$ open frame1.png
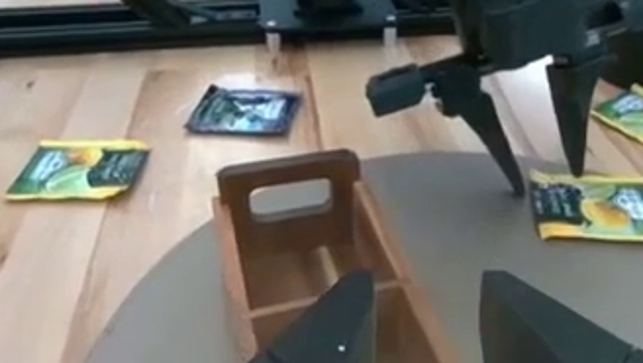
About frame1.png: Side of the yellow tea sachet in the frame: right.
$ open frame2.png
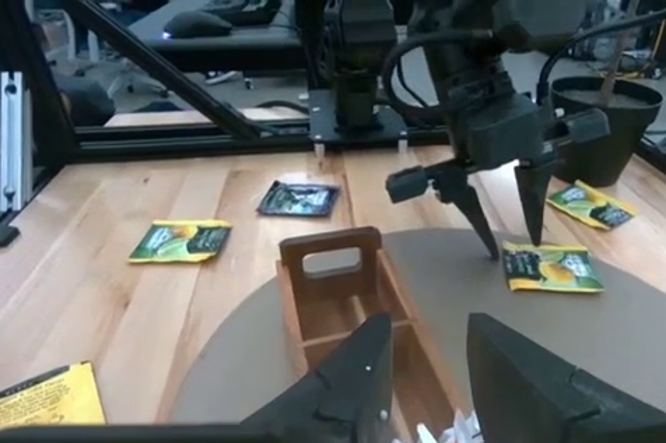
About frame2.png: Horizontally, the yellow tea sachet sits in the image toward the right.
